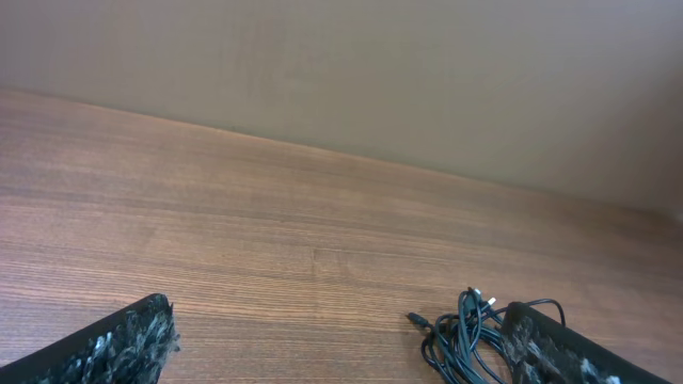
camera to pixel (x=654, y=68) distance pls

0.645 m

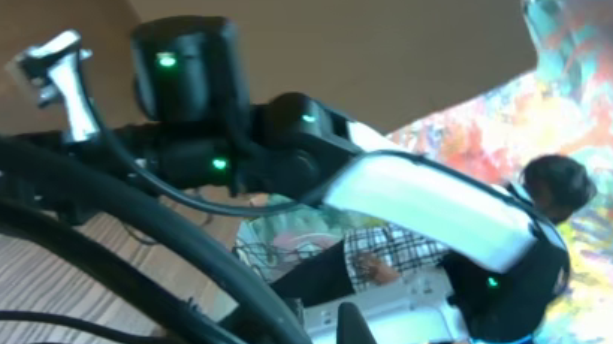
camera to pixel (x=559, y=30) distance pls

2.219 m

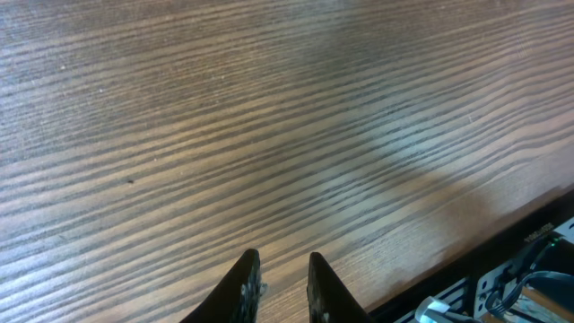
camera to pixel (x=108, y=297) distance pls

0.161 m

